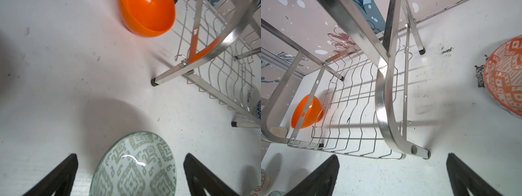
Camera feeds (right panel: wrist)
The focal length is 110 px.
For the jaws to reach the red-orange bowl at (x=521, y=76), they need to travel 19 cm right, 4 cm up and 10 cm forward.
